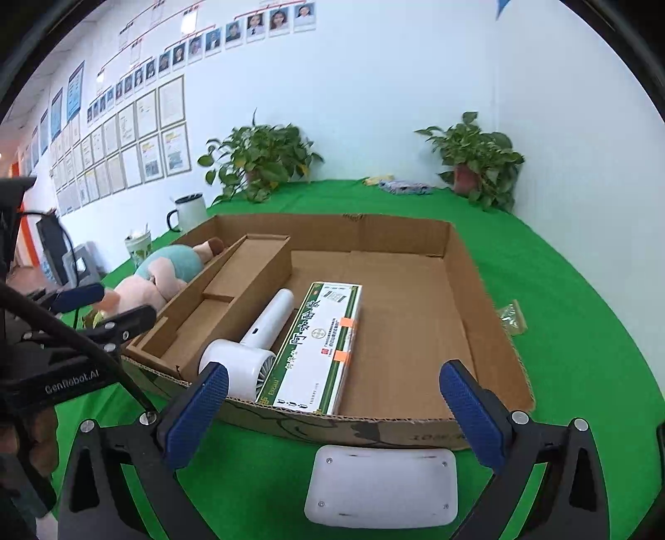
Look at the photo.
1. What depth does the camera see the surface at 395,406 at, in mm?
209
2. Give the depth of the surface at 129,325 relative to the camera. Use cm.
12.2
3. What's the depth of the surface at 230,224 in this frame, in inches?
18.2
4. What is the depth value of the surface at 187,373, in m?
0.172
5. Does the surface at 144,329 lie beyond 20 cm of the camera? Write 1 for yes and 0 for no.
0
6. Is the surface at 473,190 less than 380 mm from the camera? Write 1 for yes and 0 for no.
0
